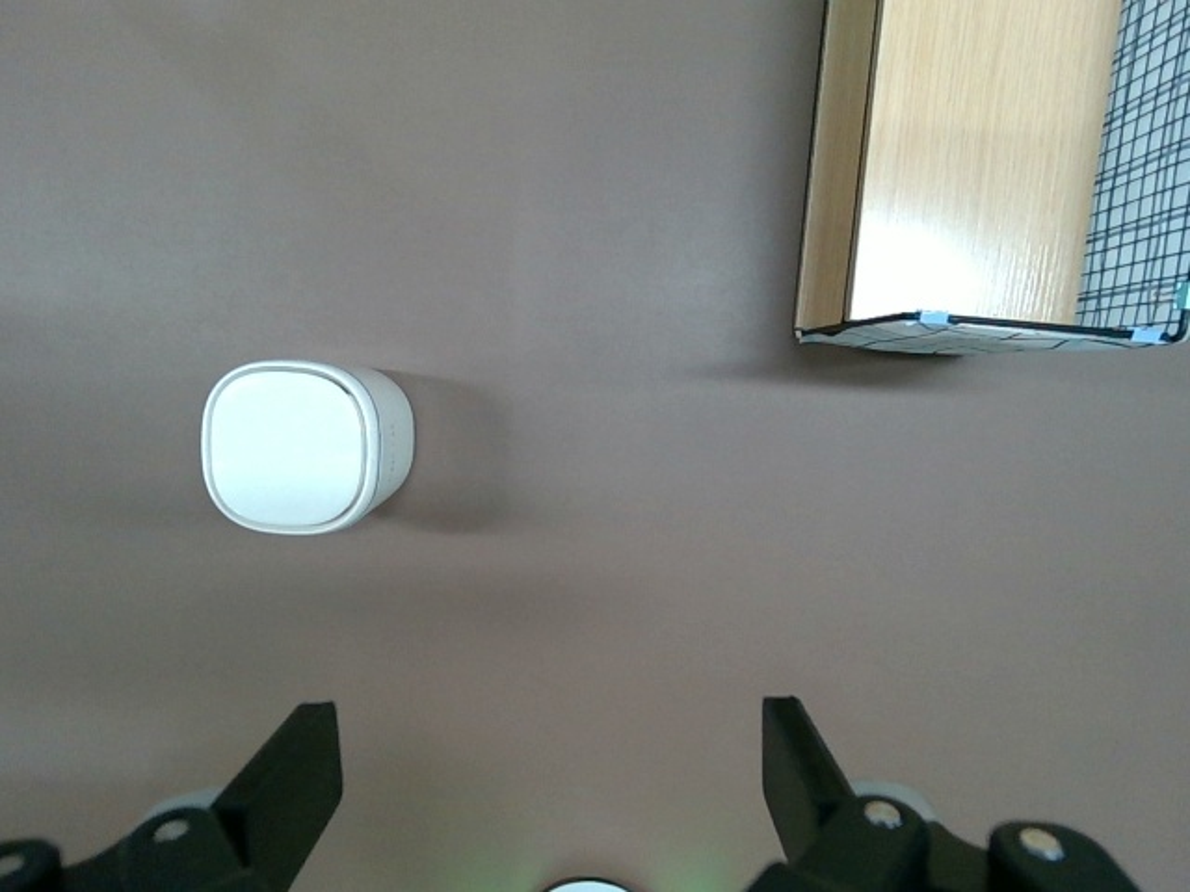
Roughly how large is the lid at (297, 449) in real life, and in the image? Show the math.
Physical span ≈ 12.2 cm
Opposite edges: (202, 441), (365, 455)
Span in pixels = √((365 − 202)² + (455 − 441)²) = 164 px
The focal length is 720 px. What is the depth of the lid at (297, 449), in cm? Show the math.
Depth = focal length × physical span / span in pixels = 720 × 12.2 / 164 = 53.6 cm
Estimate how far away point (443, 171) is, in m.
0.633
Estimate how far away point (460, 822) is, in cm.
69.9
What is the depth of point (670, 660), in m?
0.679
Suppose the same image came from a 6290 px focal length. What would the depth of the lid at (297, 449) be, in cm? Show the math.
Depth = focal length × physical span / span in pixels = 6290 × 12.2 / 164 = 467.9 cm
